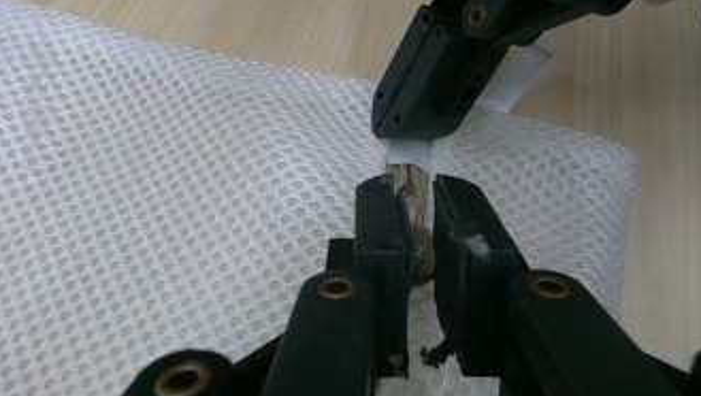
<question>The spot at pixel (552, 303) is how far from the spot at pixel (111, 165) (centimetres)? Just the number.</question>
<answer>14</answer>
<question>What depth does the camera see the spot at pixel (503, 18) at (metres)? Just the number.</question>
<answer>0.10</answer>
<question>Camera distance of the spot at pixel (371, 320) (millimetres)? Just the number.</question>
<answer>65</answer>
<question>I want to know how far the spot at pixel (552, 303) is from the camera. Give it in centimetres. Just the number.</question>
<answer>6</answer>
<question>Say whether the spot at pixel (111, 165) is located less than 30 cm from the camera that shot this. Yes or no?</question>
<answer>Yes.</answer>
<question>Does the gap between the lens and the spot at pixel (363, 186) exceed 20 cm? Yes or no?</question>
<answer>No.</answer>
